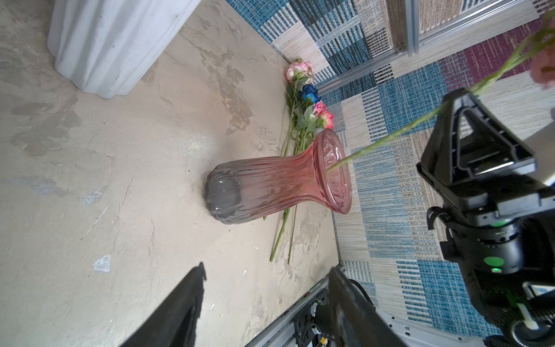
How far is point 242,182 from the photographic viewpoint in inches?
11.10

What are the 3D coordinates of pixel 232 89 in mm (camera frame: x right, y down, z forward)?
(-78, -165, 442)

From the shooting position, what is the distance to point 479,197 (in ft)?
0.580

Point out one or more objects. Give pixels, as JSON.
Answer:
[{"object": "stem", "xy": [390, 138]}]

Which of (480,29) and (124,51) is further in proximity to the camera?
(480,29)

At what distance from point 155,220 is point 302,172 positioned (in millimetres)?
206

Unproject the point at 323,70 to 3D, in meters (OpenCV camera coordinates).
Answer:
(0.243, -0.386, 0.823)

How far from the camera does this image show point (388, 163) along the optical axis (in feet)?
2.395

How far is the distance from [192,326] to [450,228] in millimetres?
295

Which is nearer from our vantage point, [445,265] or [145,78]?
[145,78]

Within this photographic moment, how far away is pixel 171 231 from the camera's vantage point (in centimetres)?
27.8

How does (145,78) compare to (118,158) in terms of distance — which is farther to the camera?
(145,78)

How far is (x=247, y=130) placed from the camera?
1.496 ft

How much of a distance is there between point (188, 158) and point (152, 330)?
0.946 ft

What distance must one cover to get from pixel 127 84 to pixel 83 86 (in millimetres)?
43

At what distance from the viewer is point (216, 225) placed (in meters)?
0.338

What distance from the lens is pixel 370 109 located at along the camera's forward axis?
2.598 ft

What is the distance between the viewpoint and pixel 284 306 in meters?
0.442
